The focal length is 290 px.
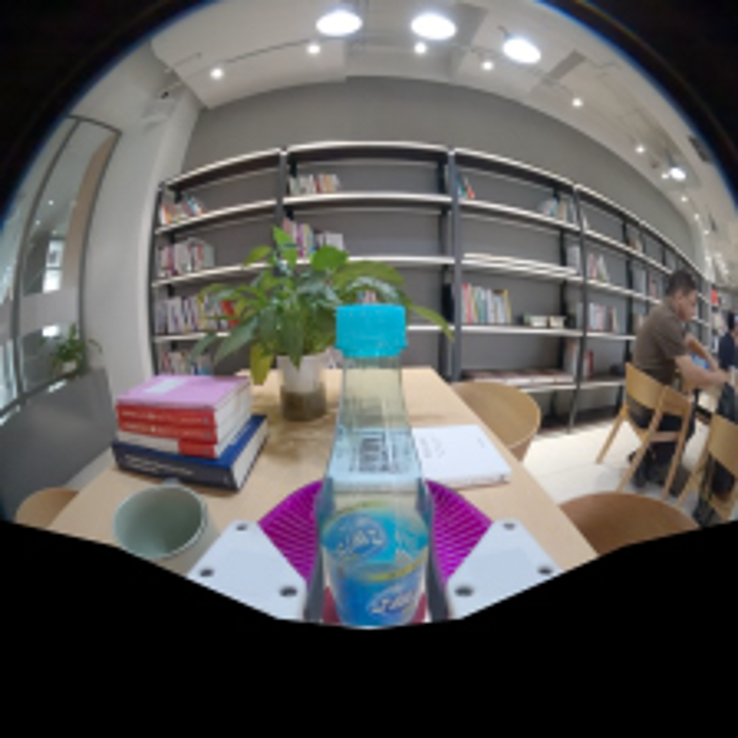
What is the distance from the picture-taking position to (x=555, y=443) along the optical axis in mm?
1793

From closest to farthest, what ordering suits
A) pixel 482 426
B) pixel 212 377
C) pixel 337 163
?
pixel 212 377 < pixel 482 426 < pixel 337 163

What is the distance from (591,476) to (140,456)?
208.5cm

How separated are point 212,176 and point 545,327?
272.9 centimetres

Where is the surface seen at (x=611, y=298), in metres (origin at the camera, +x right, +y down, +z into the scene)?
(2.274, -0.660, 1.911)

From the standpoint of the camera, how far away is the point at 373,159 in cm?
168.5

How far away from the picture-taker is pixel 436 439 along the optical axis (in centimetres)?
44.4

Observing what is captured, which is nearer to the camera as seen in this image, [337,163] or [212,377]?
[212,377]

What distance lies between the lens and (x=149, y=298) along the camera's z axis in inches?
63.45

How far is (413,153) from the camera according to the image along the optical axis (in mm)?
1547

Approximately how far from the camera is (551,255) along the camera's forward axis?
186.8 cm

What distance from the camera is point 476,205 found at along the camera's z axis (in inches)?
61.06

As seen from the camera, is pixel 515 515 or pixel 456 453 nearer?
pixel 515 515

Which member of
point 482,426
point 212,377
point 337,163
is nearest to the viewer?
point 212,377

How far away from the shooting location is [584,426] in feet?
6.465

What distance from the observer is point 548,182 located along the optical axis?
158.9cm

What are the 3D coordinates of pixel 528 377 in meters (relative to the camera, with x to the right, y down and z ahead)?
(1.156, 0.066, 1.876)

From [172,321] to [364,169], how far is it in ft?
5.897

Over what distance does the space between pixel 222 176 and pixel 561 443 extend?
3.311m

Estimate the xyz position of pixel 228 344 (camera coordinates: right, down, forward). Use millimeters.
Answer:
(-238, -40, 444)

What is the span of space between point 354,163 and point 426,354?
153.0 cm

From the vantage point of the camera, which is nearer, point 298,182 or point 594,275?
point 298,182

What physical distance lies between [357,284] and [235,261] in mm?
1776
